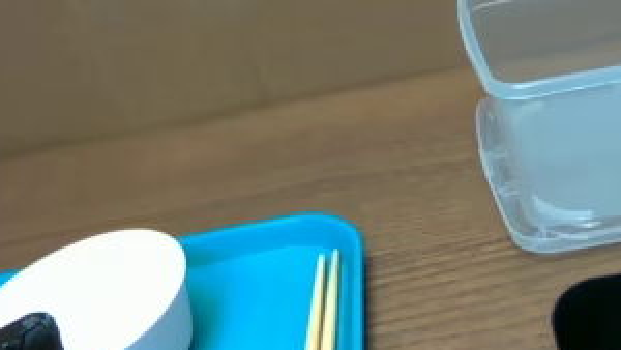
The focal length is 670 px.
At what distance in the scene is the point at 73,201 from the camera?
590 millimetres

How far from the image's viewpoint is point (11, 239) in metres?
0.561

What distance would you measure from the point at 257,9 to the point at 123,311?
310 mm

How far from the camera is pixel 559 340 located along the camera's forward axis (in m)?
0.278

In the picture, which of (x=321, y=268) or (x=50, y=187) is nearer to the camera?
(x=321, y=268)

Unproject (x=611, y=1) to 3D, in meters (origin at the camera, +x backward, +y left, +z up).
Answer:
(-0.458, -0.219, 0.126)

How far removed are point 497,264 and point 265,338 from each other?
0.435ft

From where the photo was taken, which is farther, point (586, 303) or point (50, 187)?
point (50, 187)

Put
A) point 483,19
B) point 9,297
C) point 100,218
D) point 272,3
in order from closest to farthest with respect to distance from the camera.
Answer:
point 9,297 → point 483,19 → point 100,218 → point 272,3

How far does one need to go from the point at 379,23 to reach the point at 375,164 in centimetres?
16.3

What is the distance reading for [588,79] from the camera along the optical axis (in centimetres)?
31.1

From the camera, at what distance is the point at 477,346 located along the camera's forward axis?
32.8cm

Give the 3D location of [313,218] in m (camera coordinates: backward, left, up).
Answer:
(-0.434, -0.003, -0.027)

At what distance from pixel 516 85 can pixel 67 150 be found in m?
0.508

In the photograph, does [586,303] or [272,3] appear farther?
[272,3]

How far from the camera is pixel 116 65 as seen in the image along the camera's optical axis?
2.146 feet

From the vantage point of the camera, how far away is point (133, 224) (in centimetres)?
53.0

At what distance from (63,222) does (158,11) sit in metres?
0.202

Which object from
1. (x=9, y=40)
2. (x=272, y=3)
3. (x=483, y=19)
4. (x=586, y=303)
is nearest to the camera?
(x=586, y=303)

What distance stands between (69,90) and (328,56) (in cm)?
25.6

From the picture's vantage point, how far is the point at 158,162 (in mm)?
614

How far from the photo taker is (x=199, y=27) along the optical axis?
2.041 ft

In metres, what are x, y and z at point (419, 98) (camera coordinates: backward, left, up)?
(-0.578, -0.096, 0.067)
